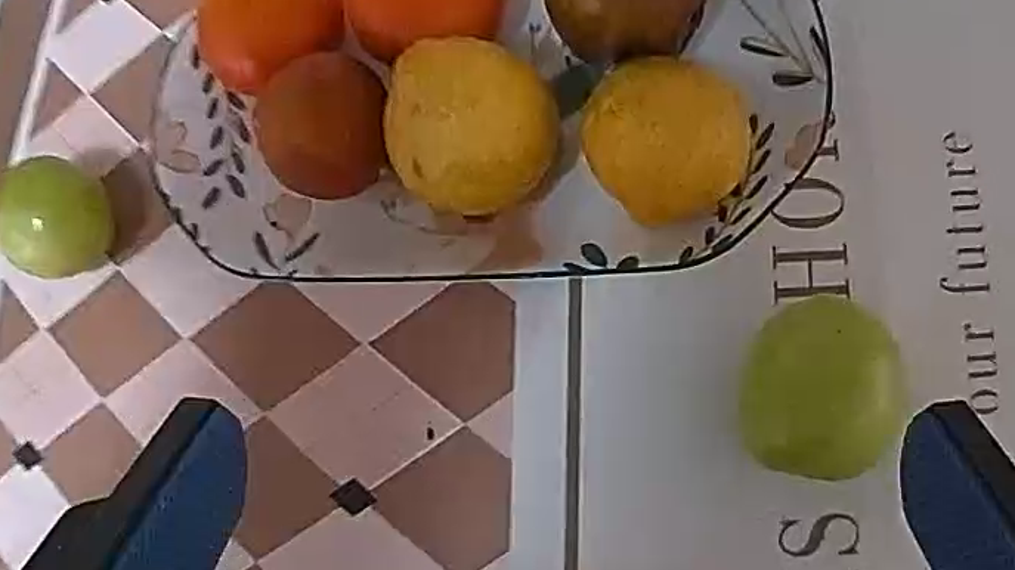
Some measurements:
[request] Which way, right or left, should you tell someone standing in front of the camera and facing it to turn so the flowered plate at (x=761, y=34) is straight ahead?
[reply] Left
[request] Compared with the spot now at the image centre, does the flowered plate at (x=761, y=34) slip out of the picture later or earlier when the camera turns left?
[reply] Earlier
